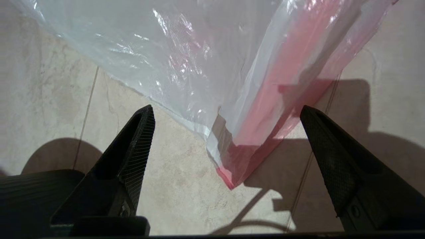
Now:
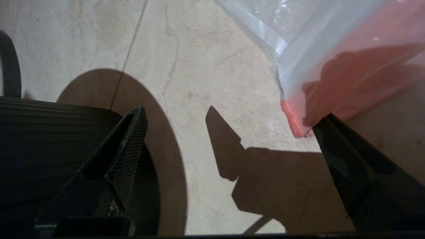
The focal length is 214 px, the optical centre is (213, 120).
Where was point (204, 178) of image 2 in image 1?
[146, 209]
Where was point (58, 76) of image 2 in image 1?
[24, 146]
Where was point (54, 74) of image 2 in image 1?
[19, 144]
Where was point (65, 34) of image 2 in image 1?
[28, 112]
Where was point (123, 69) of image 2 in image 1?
[80, 138]
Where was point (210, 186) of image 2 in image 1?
[151, 214]
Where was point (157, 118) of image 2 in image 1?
hidden
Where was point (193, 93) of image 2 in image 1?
hidden
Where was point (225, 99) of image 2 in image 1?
[153, 154]
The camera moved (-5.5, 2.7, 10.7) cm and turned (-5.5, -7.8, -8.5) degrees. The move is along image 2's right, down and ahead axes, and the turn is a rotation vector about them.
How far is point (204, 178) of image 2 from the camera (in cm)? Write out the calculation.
Same point in image 1: (146, 209)
Lens distortion: small
Without the rotation = (146, 209) rotated by (5.5, 7.8, 8.5) degrees = (168, 175)
Disparity in x = 168 − 204 = -36 px
Pixels from centre = 168 − 213 = -45 px
Depth = (focal length × move right − pixels from centre × move ahead) ÷ disparity = (214 × (-5.5) − (-45) × 10.7) ÷ (-36) = (-1177 − (-481.5)) ÷ (-36) = -695.5 ÷ (-36) = 19.3 cm
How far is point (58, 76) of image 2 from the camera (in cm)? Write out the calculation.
Same point in image 1: (24, 146)
Lens distortion: small
Without the rotation = (24, 146) rotated by (5.5, 7.8, 8.5) degrees = (71, 101)
Disparity in y = 101 − 76 = 25 px
Pixels from centre = 101 − 120 = -19 px
Depth = (focal length × move down − pixels from centre × move ahead) ÷ disparity = (214 × 2.7 − (-19) × 10.7) ÷ 25 = (577.8 − (-203.3)) ÷ 25 = 781.1 ÷ 25 = 31.2 cm
